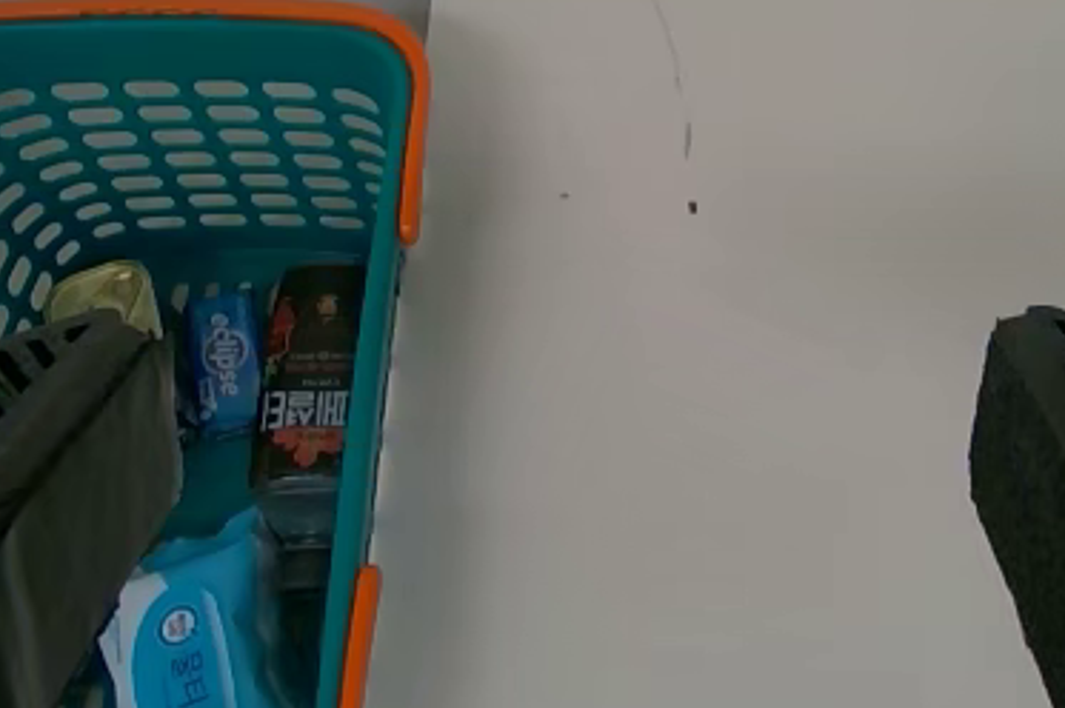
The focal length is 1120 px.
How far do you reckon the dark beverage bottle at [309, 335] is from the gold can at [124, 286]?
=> 113 mm
